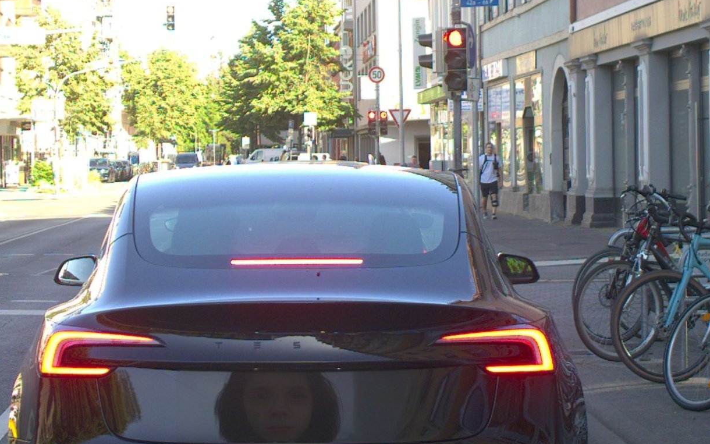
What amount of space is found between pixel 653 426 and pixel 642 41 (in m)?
23.9

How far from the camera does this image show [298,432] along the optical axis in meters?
5.70

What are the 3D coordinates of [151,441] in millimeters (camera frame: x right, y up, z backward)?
(-580, -621, -5680)

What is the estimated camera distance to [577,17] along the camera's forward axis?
4174cm

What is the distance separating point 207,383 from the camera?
19.1ft

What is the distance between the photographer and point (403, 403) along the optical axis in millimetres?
5512

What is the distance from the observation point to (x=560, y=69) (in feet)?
144

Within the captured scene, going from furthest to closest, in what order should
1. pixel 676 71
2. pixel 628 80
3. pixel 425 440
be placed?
pixel 628 80
pixel 676 71
pixel 425 440

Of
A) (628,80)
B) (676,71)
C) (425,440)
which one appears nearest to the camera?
(425,440)

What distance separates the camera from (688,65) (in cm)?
3233

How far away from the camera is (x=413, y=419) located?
575 cm

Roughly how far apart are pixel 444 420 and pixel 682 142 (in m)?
27.2

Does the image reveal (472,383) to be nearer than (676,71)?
Yes

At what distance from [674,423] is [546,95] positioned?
119 feet

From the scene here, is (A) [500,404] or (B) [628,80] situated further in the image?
(B) [628,80]

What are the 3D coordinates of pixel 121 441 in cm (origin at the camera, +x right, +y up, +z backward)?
(-67, -63, -572)

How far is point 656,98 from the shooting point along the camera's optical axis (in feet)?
107

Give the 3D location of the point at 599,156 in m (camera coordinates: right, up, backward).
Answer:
(4.77, 1.26, -39.16)

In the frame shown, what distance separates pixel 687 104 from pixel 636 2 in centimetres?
337

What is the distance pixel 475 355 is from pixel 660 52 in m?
27.3

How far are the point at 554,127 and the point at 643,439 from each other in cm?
3875

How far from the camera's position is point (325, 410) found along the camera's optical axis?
5741 millimetres
